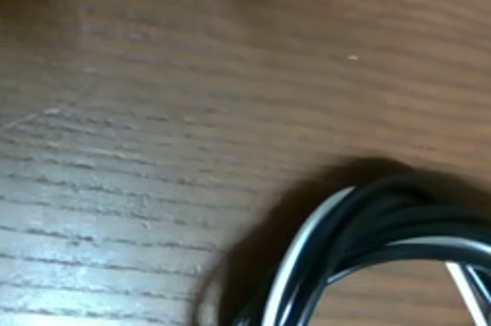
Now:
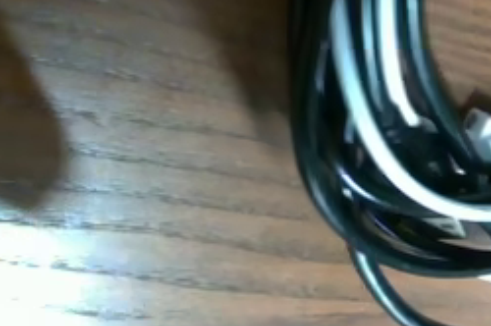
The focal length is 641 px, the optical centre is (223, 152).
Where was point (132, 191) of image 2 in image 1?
[121, 289]
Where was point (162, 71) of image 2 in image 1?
[135, 207]
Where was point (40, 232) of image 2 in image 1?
[57, 319]
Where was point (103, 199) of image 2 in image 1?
[100, 295]
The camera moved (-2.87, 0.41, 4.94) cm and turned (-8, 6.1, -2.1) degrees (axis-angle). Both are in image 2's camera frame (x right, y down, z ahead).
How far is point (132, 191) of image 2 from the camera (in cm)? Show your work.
In image 1: (121, 289)
Lens distortion: small
Without the rotation = (121, 289) rotated by (8, -6.1, 2.1) degrees = (49, 194)
Shift in x = 49 - 132 = -83 px
Pixels from centre = 49 - 223 = -174 px
Depth = (focal length * move right - pixels from centre * move ahead) / shift = (641 * (-2.87) - (-174) * 4.94) / (-83) = (-1839.67 - (-859.56)) / (-83) = -980.11 / (-83) = 11.8 cm
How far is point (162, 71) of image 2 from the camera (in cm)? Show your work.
In image 1: (135, 207)
Lens distortion: small
Without the rotation = (135, 207) rotated by (8, -6.1, 2.1) degrees = (64, 113)
Shift in x = 64 - 162 = -98 px
Pixels from centre = 64 - 223 = -159 px
Depth = (focal length * move right - pixels from centre * move ahead) / shift = (641 * (-2.87) - (-159) * 4.94) / (-98) = (-1839.67 - (-785.46)) / (-98) = -1054.21 / (-98) = 10.8 cm
